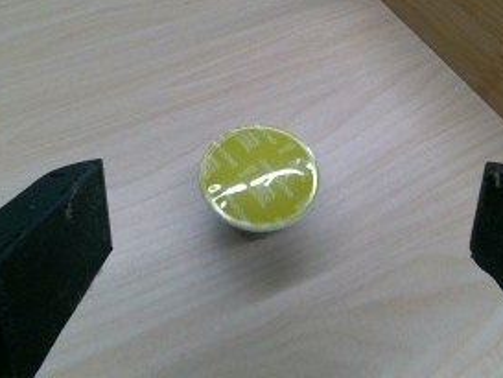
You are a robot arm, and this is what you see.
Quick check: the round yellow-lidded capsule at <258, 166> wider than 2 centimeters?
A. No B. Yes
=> B
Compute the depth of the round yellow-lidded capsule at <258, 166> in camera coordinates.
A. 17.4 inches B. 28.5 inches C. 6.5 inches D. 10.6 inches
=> C
